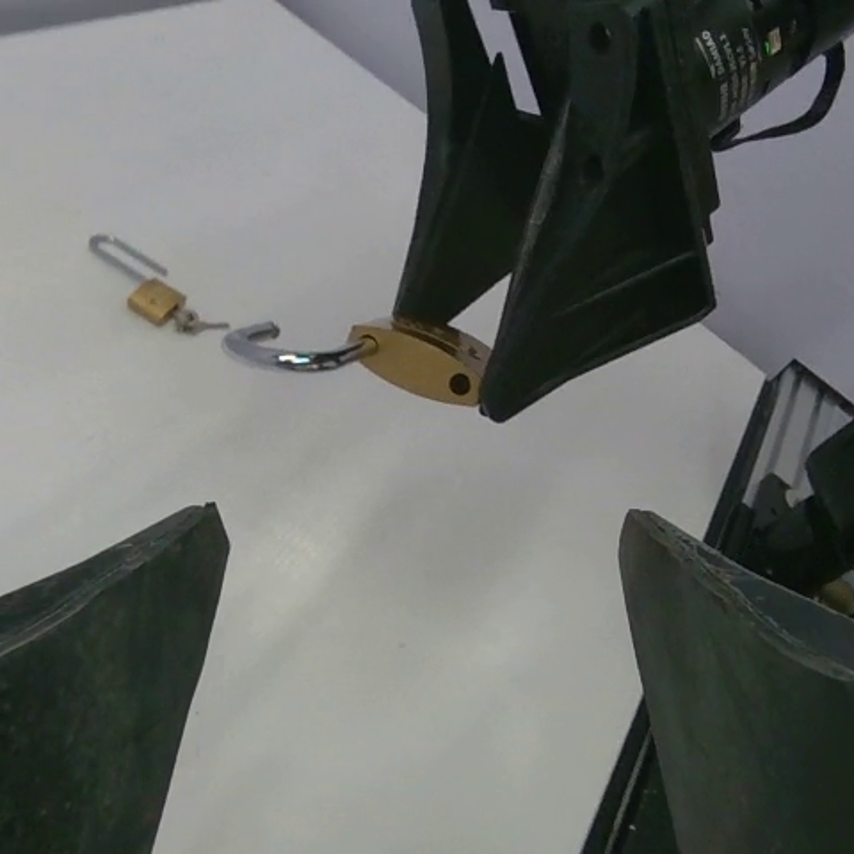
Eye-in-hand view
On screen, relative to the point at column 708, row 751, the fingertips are higher.
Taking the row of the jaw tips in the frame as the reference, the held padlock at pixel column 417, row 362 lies above it.
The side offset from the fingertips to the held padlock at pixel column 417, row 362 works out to 0.6 cm to the left.
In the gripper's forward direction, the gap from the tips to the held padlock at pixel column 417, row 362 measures 9.4 cm.
